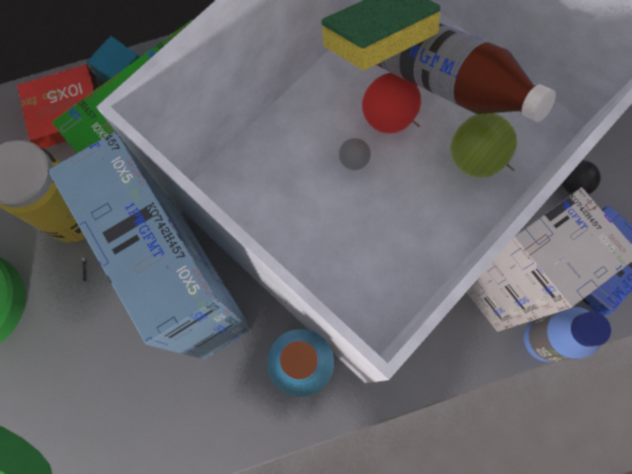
**Question:** I want to know how far the box seen at <53, 102> is from the camera.
**Answer:** 0.669 m

**Question:** Between the spot at <210, 259> and the bottle seen at <567, 335>, which is at greater depth?
**Answer:** the spot at <210, 259>

**Question:** What is the distance between the camera and the jar seen at <35, 191>?
**Answer:** 0.524 m

**Question:** What's the z-distance of the spot at <507, 18> from the camera?
**Answer:** 0.646 m

**Question:** What's the distance to the spot at <265, 238> from the camera position?
**Answer:** 0.651 m

**Question:** Does the spot at <309, 57> lie beyond 2 m of the camera? True or false?
**Answer:** false

**Question:** The spot at <34, 211>: less than 0.9 m from camera? True or false?
**Answer:** true

